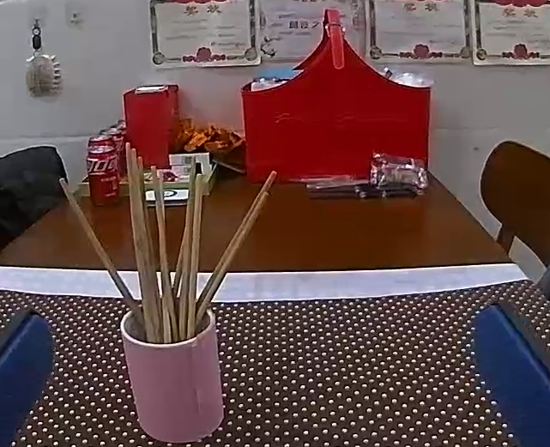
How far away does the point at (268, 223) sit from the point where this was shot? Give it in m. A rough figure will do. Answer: approximately 0.93 m
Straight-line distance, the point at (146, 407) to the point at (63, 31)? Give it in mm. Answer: approximately 1132 mm
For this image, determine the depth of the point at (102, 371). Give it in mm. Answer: approximately 536 mm
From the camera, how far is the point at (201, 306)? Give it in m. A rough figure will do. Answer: approximately 0.45 m
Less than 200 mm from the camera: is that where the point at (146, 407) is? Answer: no
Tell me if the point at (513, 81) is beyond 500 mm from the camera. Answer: yes
